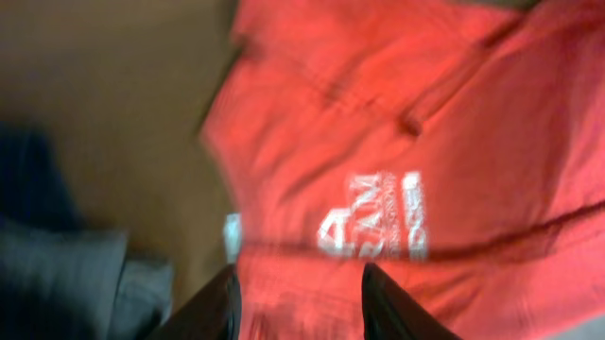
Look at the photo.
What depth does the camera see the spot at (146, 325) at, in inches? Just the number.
8.9
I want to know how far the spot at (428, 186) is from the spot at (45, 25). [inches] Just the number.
13.8
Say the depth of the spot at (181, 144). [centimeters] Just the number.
25.5
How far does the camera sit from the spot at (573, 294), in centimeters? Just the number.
28.7
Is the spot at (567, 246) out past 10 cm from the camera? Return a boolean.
true
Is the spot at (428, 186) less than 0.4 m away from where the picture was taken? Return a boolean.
true
